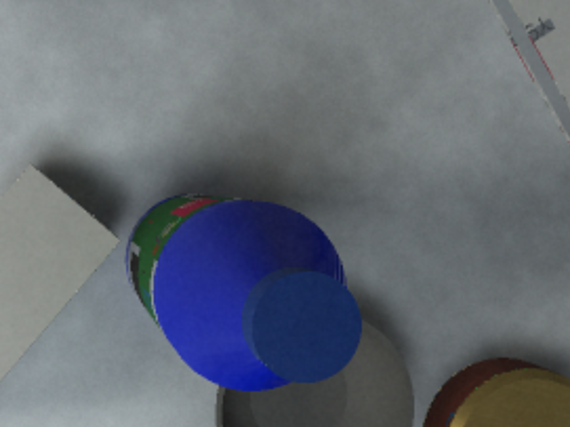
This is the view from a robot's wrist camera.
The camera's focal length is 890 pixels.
the bottle at pixel 221,278 camera range - 10.5 inches
pixel 57,274 camera range - 14.8 inches
pixel 480,13 camera range - 18.6 inches
pixel 5,30 camera range - 16.2 inches
pixel 152,327 camera range - 17.1 inches
pixel 493,272 camera range - 18.9 inches
